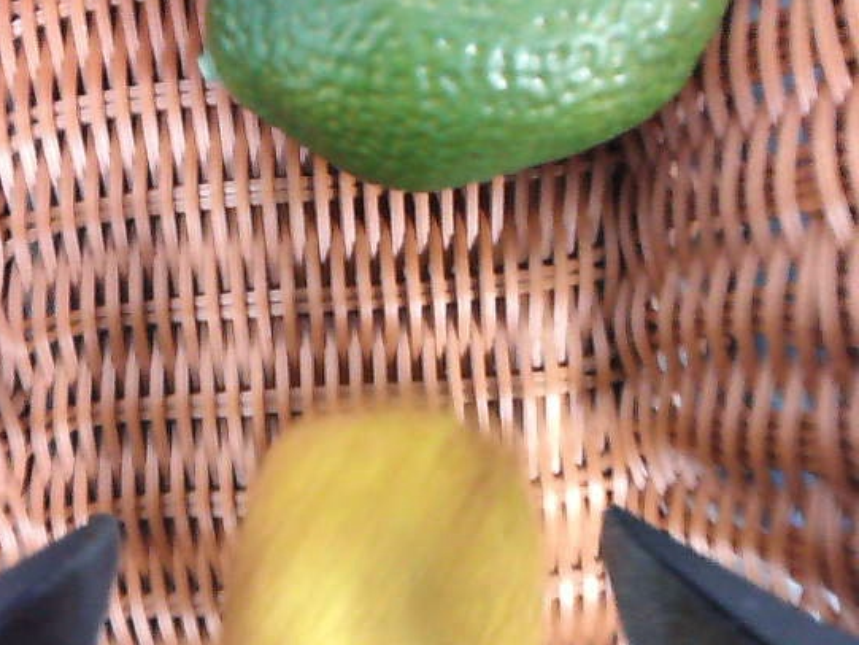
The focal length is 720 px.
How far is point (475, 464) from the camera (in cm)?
11.8
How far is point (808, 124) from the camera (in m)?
0.108
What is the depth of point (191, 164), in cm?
15.7
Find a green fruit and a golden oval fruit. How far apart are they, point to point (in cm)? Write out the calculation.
Green fruit: pixel (462, 70), depth ~ 10.7 cm
Golden oval fruit: pixel (383, 585), depth ~ 11.3 cm
Offset in the image plane ~ 7.9 cm
Depth offset = 11.3 - 10.7 = 0.6 cm
Straight-line distance = sqrt(offset in the image plane**2 + depth offset**2) = sqrt(7.9**2 + 0.6**2) = 7.9 cm
